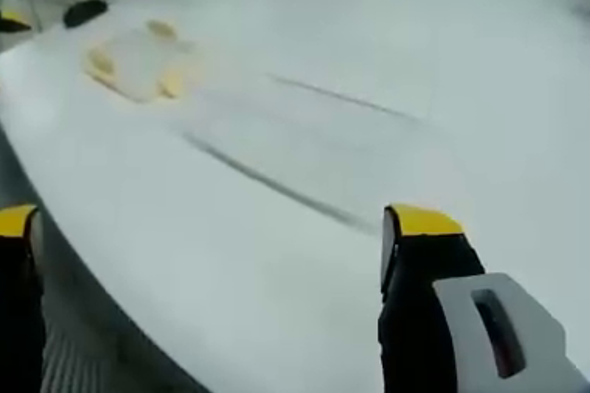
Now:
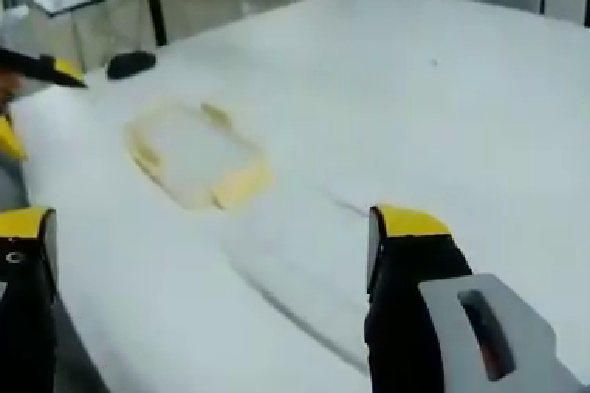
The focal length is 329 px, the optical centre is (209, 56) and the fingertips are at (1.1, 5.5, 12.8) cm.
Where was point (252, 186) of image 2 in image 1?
[198, 77]
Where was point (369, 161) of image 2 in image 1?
[307, 50]
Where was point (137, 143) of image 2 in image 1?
[91, 60]
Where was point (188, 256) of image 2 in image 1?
[144, 136]
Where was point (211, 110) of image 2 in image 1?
[156, 26]
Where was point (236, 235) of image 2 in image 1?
[187, 116]
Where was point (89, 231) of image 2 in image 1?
[54, 136]
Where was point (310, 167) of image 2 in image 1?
[251, 58]
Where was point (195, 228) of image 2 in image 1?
[149, 116]
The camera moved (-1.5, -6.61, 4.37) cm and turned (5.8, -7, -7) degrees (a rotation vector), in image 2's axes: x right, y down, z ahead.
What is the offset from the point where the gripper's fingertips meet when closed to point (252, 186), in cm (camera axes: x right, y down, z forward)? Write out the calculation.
In image 1: (198, 77)
Lens distortion: too large to triangulate
Depth by eye ≈ 29.2 cm
Right of the camera ≈ 4.0 cm
Down from the camera ≈ 12.3 cm
From the fingertips = (right, down, depth) - fingertips = (4.0, 12.3, 29.2) - (1.1, 5.5, 12.8) = (2.9, 6.8, 16.4) cm
Between the fingers? no
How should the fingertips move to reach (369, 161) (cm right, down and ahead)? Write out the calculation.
In image 1: (307, 50)
Lens distortion: too large to triangulate
Depth by eye ≈ 29.2 cm
Right of the camera ≈ 16.1 cm
Down from the camera ≈ 10.6 cm
From the fingertips = (right, down, depth) - fingertips = (16.1, 10.6, 29.2) - (1.1, 5.5, 12.8) = (15.0, 5.1, 16.4) cm
Between the fingers? no
